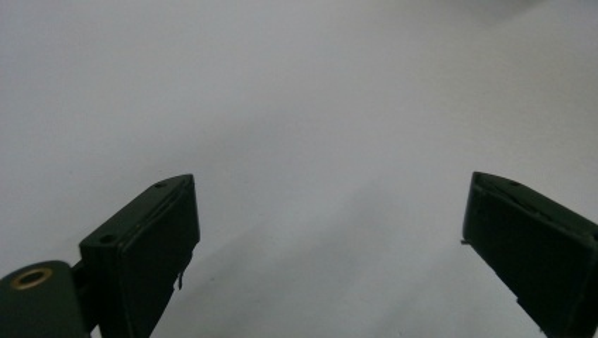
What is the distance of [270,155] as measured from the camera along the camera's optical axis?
157mm

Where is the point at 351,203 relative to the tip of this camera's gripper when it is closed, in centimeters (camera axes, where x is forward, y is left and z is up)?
(3.1, -1.5, -0.9)

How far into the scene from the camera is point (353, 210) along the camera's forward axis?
14.2 centimetres

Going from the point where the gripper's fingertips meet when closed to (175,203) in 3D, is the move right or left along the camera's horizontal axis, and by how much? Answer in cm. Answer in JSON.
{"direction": "left", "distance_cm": 4.2}

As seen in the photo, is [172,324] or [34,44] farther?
[34,44]

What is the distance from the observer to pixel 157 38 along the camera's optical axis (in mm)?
208

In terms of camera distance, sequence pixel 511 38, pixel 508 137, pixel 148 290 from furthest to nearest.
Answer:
pixel 511 38 → pixel 508 137 → pixel 148 290

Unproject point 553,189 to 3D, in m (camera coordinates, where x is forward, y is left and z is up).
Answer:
(0.162, -0.135, -0.011)

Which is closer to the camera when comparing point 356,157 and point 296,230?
point 296,230

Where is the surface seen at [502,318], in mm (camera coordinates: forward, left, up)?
(119, -80, -59)

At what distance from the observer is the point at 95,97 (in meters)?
0.170

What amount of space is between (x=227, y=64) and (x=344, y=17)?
11.3 centimetres

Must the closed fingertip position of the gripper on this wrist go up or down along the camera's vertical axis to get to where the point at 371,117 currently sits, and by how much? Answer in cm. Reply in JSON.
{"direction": "up", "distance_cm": 3.8}

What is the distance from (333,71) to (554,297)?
171 mm

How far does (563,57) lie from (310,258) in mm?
272

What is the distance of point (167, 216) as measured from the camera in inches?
2.99

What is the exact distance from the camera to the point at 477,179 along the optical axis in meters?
0.086

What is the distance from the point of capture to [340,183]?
151mm

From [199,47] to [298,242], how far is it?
0.503 feet

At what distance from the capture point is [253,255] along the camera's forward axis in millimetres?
125

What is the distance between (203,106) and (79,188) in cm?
7.3

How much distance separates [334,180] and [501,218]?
82mm

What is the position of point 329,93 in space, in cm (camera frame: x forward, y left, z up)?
(19.1, -1.9, 4.7)

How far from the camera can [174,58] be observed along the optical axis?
7.78 inches

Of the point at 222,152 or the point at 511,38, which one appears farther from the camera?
the point at 511,38

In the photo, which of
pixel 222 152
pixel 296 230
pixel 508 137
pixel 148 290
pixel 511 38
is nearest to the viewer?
pixel 148 290

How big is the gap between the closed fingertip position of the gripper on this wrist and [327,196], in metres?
0.033
